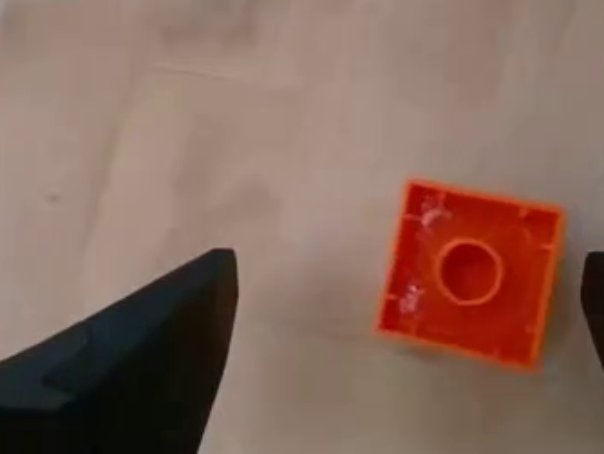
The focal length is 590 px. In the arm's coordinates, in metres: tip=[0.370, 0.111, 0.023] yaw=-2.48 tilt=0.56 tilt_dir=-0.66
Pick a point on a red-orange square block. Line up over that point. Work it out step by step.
Red-orange square block: pixel (478, 239)
Spot straight below the gripper: (419, 286)
Offset right in the picture ≈ 0.012 m
Offset up in the picture ≈ 0.009 m
Picture right, in the arm's axes = (cos(yaw), sin(yaw)) = (cos(-2.48), sin(-2.48)) = (-0.789, -0.614)
Picture up, in the arm's axes = (-sin(yaw), cos(yaw)) = (0.614, -0.789)
Move = offset right × picture right + offset up × picture up = 0.012 × (-0.789, -0.614) + 0.009 × (0.614, -0.789) = (-0.004, -0.014) m
Goal = tip + move = (0.370, 0.111) + (-0.004, -0.014) = (0.366, 0.097) m
Distance to move = √((-0.004)² + (-0.014)²) = 0.015 m
Lined up before moving (within 0.02 m)? 0.015 < 0.02, so yes
